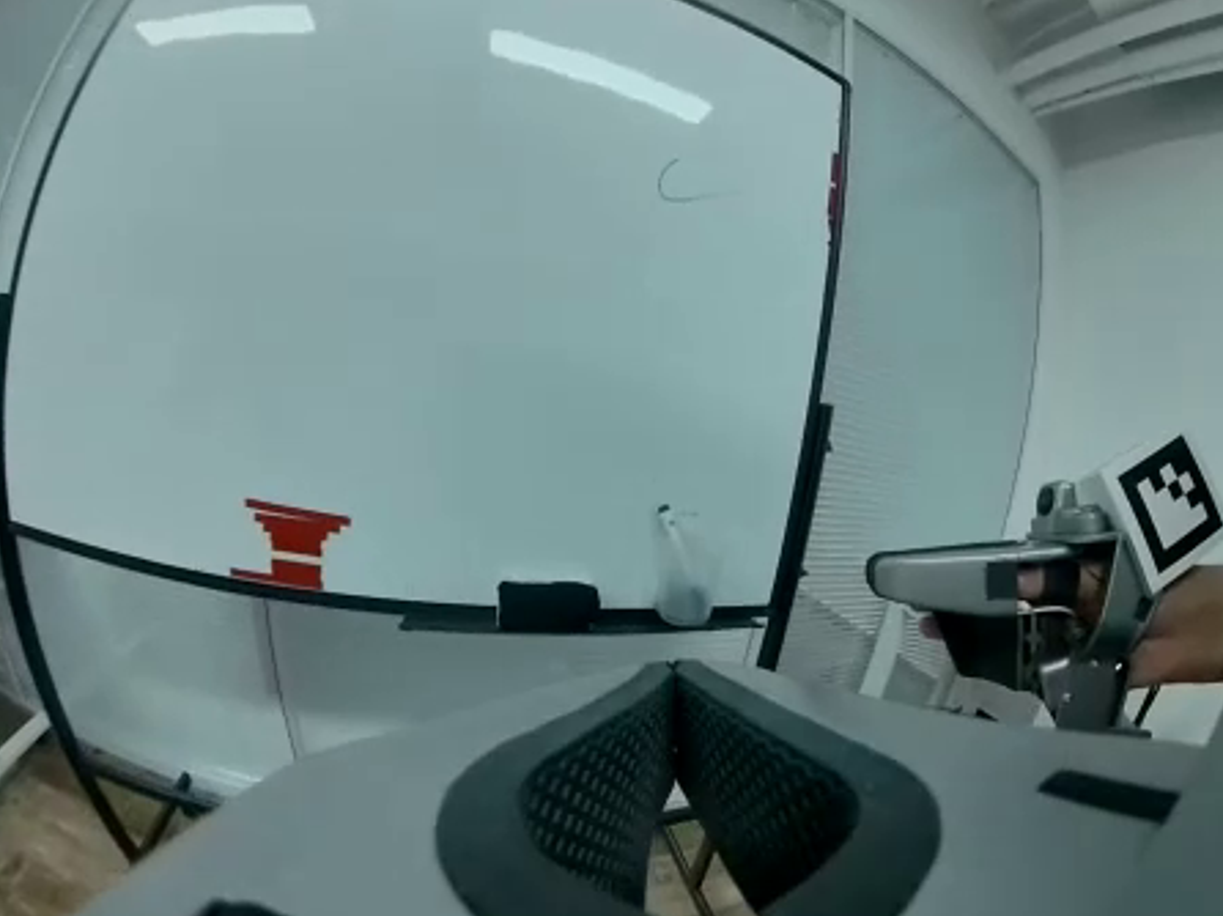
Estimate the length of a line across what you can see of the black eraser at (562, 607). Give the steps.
True span ≈ 12.0 cm
Endpoints: (497, 607), (599, 607)
Span in pixels = 599 − 497 = 102 px
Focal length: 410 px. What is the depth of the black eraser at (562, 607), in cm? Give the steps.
Depth = focal length × true span ÷ span in pixels = 410 × 12.0 ÷ 102 = 48.2 cm
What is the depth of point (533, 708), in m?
0.079
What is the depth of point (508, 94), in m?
0.377
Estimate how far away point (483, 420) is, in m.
0.437
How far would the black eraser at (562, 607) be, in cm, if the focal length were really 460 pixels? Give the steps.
Depth = focal length × true span ÷ span in pixels = 460 × 12.0 ÷ 102 = 54.1 cm
